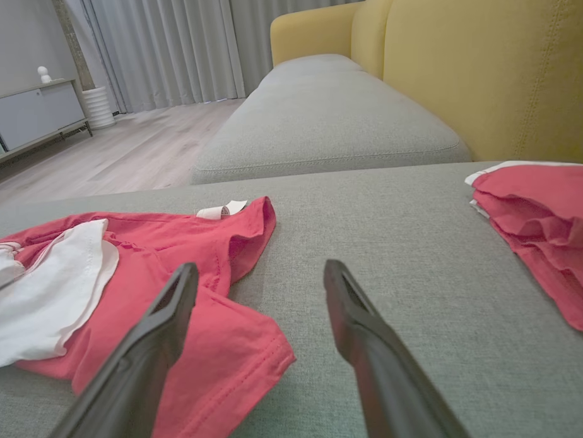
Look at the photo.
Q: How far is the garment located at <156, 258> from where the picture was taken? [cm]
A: Around 21 centimetres.
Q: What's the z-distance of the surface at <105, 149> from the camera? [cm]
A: Around 223 centimetres.
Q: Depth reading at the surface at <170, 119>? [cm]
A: Around 296 centimetres.
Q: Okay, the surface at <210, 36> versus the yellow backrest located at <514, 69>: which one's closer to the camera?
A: The yellow backrest located at <514, 69>.
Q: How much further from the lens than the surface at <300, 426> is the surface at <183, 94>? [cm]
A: Around 341 centimetres.
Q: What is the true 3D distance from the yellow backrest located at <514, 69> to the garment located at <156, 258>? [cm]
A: Around 59 centimetres.
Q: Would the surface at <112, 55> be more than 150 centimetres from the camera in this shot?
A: Yes.
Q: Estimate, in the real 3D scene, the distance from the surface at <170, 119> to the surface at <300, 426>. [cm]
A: Around 323 centimetres.
